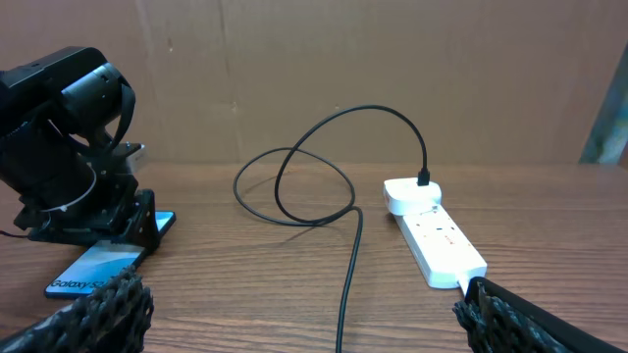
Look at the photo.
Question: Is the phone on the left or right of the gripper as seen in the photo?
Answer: Horizontally, the phone is offset from the gripper to the left.

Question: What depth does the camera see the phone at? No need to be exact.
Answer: The phone is at a depth of 0.36 metres.

